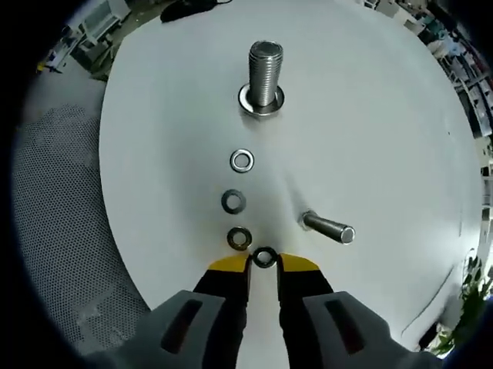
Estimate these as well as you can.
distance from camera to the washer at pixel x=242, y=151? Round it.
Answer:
around 12 centimetres
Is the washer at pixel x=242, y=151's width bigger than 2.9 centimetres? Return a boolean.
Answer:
false
